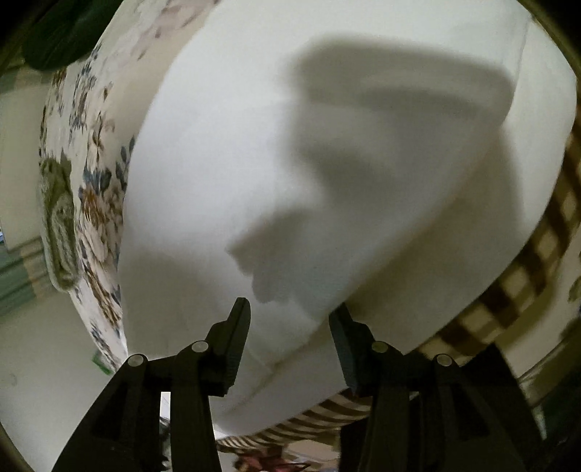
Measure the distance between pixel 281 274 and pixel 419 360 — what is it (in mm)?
88

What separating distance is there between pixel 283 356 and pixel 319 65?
0.18 m

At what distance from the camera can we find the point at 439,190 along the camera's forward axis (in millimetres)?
81

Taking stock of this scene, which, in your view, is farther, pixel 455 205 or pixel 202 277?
pixel 202 277

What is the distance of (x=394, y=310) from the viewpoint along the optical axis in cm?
11.0

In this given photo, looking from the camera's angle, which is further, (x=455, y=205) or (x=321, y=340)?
(x=321, y=340)

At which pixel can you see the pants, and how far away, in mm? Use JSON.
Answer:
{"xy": [291, 163], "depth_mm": 108}

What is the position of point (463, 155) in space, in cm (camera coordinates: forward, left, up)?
(7.1, -7.8, 4.0)

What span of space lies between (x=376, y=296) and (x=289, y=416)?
0.17 m

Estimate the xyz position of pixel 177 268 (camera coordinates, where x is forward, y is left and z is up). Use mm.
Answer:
(168, 94, -19)

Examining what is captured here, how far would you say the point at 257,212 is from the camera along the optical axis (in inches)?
4.87

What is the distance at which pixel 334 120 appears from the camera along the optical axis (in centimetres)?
9.2

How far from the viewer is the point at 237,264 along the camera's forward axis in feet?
0.46

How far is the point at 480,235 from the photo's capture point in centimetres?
7.9

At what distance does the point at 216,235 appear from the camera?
0.14m

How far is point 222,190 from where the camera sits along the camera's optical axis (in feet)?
0.43

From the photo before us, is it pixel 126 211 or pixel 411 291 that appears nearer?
pixel 411 291

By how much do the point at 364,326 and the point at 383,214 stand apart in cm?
5.2
